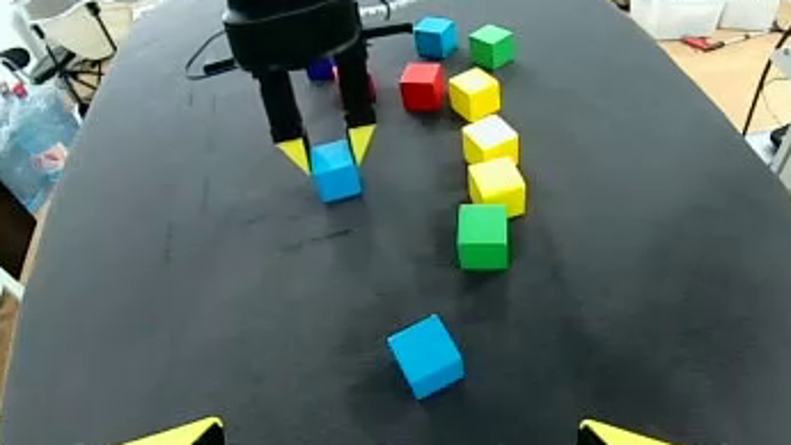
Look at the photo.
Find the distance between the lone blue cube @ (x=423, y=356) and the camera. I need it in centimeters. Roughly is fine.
25 centimeters
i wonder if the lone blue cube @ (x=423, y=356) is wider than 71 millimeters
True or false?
False
